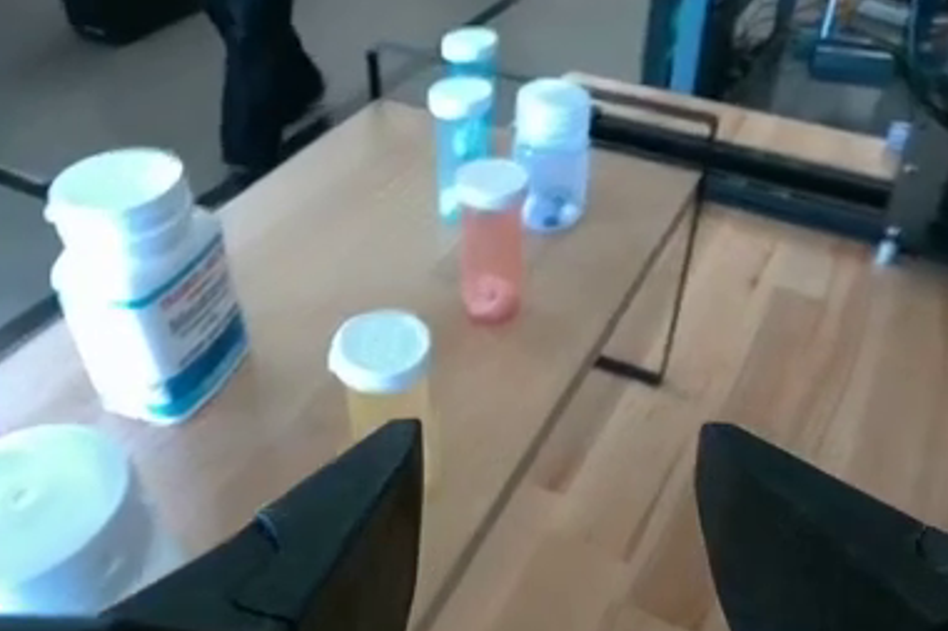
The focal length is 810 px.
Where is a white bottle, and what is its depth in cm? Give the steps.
Location: (143, 288)
Endpoints: (112, 154), (175, 421)
Apparent span = sqrt((175 - 112)^2 + (421 - 154)^2) = 274 px
Physical span ≈ 9.0 cm
Depth = focal length * physical span / apparent span = 810 * 9.0 / 274 = 26.6 cm
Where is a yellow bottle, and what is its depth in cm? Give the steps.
Location: (382, 337)
Endpoints: (348, 405), (430, 399)
Apparent span = sqrt((430 - 348)^2 + (405 - 399)^2) = 82 px
Physical span ≈ 2.3 cm
Depth = focal length * physical span / apparent span = 810 * 2.3 / 82 = 22.7 cm
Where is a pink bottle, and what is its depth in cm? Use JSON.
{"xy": [492, 180], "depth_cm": 29.1}
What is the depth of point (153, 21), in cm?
292.8
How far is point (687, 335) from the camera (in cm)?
54.6
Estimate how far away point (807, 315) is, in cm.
56.3
